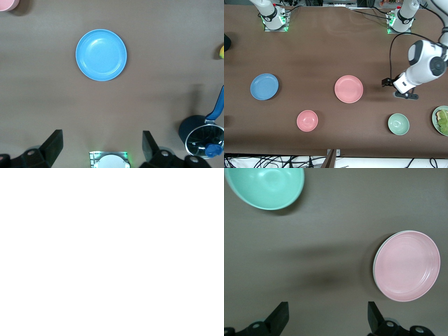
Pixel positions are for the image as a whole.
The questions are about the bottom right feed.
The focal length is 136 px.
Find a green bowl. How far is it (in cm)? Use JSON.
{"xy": [266, 185], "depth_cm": 29.3}
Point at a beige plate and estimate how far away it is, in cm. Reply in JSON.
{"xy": [375, 269], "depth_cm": 36.1}
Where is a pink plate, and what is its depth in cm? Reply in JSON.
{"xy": [408, 266], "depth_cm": 39.1}
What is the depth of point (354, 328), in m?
0.41
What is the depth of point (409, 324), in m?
0.44
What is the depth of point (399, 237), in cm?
36.3
